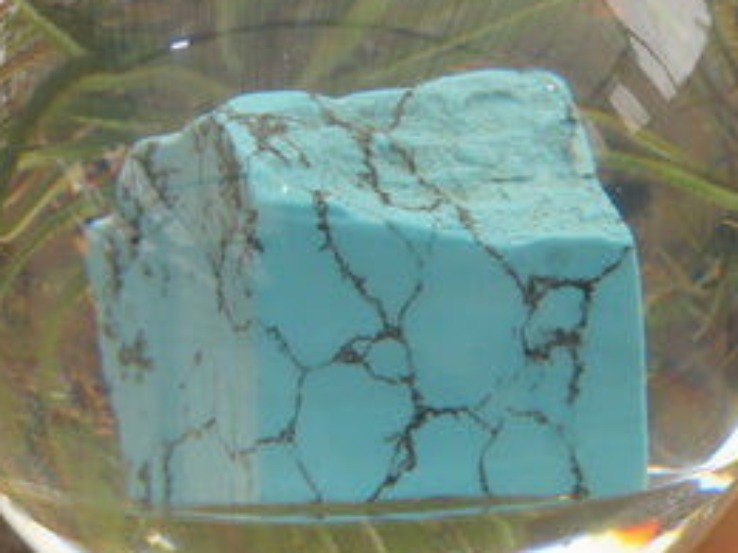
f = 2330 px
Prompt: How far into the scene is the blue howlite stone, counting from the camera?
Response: 6 inches

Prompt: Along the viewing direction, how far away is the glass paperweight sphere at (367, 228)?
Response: 6 inches

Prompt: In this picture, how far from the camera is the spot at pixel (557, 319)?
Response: 6 inches

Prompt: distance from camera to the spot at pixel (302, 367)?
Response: 6 inches

